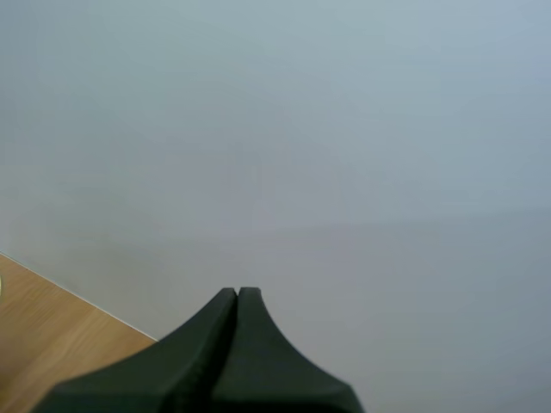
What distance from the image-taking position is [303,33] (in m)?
0.28

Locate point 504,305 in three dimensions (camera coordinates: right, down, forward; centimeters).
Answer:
(23.3, 9.9, 34.0)

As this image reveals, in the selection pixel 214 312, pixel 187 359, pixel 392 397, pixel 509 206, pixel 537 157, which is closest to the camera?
pixel 187 359

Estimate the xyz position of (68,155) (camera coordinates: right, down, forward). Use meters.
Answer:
(-0.256, -0.067, 0.404)

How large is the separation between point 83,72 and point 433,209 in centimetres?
38.1

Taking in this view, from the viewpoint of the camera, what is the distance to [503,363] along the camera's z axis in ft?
1.22

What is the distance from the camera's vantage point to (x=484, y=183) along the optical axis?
0.29 m

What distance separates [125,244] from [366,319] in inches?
12.78

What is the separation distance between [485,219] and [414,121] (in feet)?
0.38

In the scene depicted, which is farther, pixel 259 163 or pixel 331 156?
pixel 259 163

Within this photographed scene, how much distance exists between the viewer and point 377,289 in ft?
1.22

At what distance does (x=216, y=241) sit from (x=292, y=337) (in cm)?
16.5

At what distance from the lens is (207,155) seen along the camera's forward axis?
351 mm

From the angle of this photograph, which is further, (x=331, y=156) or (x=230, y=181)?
(x=230, y=181)

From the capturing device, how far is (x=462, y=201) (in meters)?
0.30

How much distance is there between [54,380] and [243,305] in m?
0.46

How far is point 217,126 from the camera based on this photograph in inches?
13.10

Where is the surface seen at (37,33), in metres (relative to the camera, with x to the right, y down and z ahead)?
(-0.249, -0.182, 0.342)

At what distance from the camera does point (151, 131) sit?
0.36m

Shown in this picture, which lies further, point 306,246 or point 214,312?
point 306,246

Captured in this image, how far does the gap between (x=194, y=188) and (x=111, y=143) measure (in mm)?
109

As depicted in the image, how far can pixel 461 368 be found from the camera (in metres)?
0.39

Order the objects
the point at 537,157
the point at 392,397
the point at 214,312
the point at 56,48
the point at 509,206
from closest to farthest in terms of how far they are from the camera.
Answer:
the point at 214,312
the point at 537,157
the point at 509,206
the point at 56,48
the point at 392,397
